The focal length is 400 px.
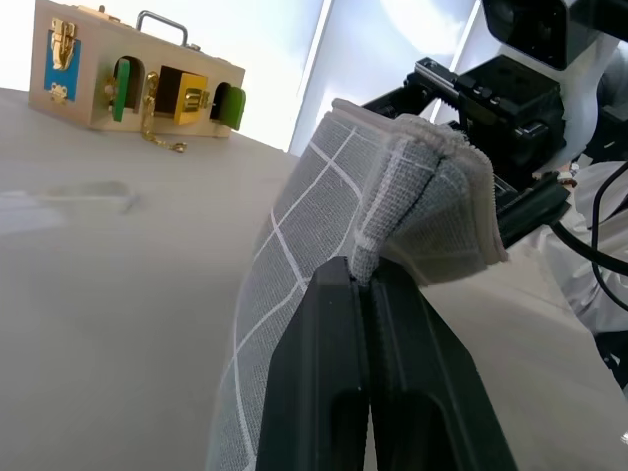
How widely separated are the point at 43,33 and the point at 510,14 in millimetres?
494

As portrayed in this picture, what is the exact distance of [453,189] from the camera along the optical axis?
0.077 metres

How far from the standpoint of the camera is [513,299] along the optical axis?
0.411m

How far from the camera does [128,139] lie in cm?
50.6

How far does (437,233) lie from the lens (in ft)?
0.284

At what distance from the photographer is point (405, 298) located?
0.236 feet

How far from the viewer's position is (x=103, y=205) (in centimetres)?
31.1

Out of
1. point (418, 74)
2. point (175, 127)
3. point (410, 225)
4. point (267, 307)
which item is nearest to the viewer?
point (410, 225)

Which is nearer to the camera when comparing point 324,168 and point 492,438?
point 492,438

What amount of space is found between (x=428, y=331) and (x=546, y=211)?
0.354ft

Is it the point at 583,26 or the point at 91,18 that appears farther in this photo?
the point at 91,18

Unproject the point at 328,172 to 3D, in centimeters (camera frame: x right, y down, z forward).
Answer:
(0.5, -2.3, 14.2)

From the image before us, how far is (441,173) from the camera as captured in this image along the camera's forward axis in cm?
7.5

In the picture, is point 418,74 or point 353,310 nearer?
point 353,310

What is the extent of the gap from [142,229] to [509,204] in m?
0.249

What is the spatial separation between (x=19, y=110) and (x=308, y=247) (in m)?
0.523

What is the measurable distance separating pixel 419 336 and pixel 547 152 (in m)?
0.163

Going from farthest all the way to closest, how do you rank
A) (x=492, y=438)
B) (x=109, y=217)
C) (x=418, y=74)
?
(x=109, y=217) → (x=418, y=74) → (x=492, y=438)

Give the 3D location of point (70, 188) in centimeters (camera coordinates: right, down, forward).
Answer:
(-19.6, -3.8, 31.7)

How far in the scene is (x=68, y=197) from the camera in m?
0.302

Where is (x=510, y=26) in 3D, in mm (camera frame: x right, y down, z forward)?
(87, -93, 173)

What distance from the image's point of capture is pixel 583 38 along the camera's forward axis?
0.543 ft
